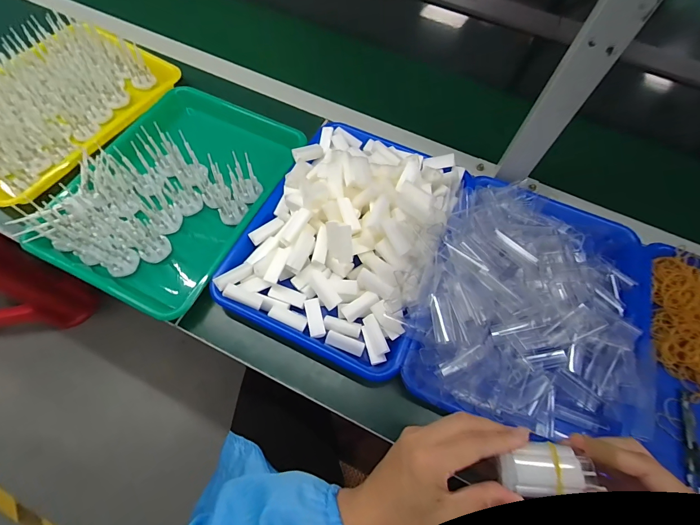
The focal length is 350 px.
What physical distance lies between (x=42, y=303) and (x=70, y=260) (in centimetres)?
76.3

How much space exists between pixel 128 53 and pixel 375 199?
0.490 m

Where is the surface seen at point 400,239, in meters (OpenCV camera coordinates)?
(0.060, -0.028, 0.417)

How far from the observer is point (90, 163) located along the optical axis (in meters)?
0.453

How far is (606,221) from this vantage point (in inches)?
19.52

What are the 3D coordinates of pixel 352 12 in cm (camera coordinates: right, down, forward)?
(1.2, -120.0, 168.2)

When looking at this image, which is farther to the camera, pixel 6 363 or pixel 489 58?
pixel 489 58

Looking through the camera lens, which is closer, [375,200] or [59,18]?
[375,200]

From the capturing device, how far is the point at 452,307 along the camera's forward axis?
0.394 m

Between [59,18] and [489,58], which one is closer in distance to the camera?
[59,18]

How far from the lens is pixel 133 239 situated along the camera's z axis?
0.446m

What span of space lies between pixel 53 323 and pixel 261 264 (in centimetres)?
100.8

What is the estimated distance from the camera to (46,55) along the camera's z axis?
54.3 cm

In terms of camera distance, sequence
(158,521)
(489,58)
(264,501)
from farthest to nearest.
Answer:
(489,58), (158,521), (264,501)

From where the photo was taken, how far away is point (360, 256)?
0.439m

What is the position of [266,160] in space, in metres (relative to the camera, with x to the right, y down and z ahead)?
(-0.130, -0.160, 0.550)

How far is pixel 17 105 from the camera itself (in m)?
0.511

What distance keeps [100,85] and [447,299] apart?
0.612 meters

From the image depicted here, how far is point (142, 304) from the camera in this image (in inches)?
16.22

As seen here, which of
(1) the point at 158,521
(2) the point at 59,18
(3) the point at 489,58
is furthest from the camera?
(3) the point at 489,58

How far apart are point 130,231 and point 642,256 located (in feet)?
2.250

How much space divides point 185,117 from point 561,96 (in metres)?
0.542

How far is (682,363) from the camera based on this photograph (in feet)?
1.394
